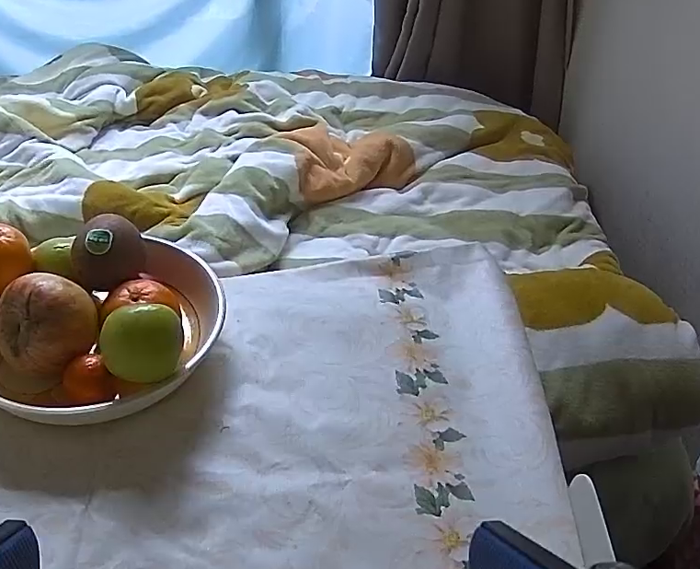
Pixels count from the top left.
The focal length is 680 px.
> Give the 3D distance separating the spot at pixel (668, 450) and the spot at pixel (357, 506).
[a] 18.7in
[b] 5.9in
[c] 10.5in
a
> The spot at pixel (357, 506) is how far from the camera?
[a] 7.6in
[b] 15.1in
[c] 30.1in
b
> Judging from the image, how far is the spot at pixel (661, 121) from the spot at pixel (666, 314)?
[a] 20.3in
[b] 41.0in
a
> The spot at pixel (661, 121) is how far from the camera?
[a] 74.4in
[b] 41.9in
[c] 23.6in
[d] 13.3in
b
